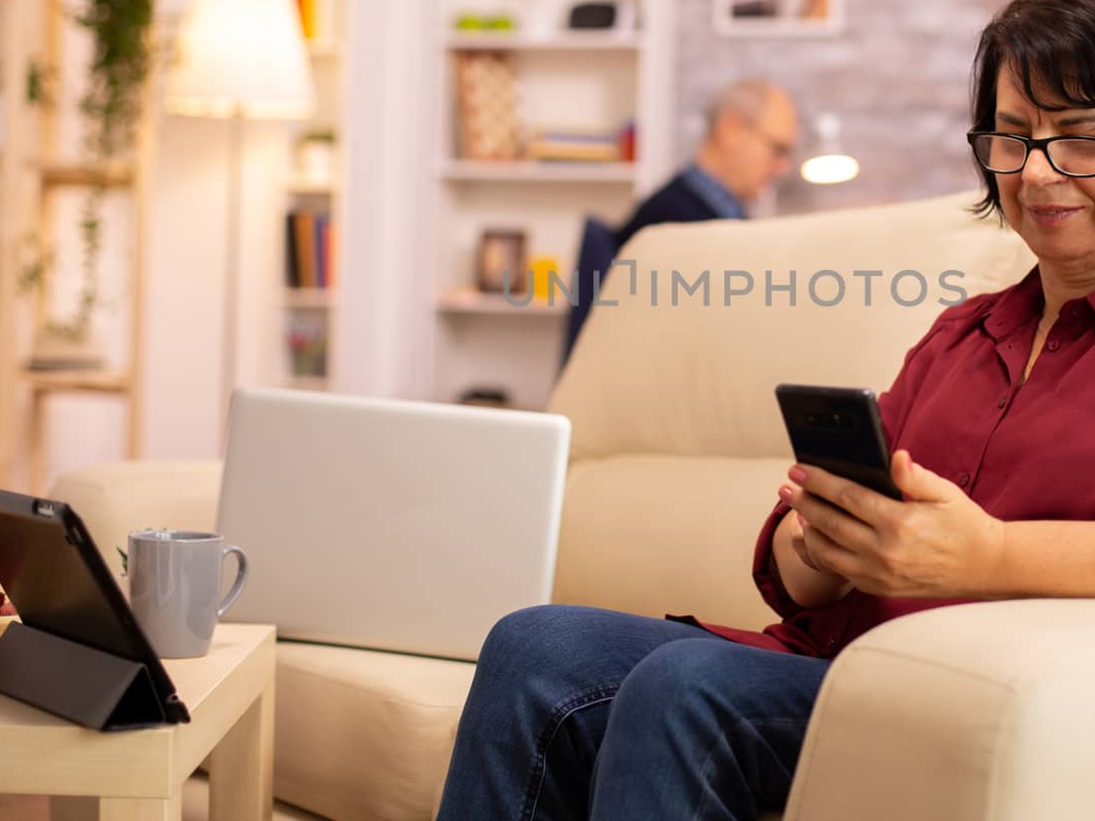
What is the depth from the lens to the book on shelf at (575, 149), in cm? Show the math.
Edges: (526, 145), (623, 148)
True span across the view ≈ 29.0 cm
Span in the image = √((623 − 526)² + (148 − 145)²) = 97 px
Focal length ≈ 1460 px
Depth = focal length × true span ÷ span in the image = 1460 × 29.0 ÷ 97 = 436.5 cm
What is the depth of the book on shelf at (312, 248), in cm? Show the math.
Edges: (308, 207), (308, 289)
True span across the view ≈ 24.7 cm
Span in the image = 289 − 207 = 82 px
Depth = focal length × true span ÷ span in the image = 1460 × 24.7 ÷ 82 = 439.8 cm
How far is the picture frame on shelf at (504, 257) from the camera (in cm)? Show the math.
Edges: (501, 227), (501, 293)
True span across the view ≈ 20.4 cm
Span in the image = 293 − 227 = 66 px
Depth = focal length × true span ÷ span in the image = 1460 × 20.4 ÷ 66 = 451.3 cm
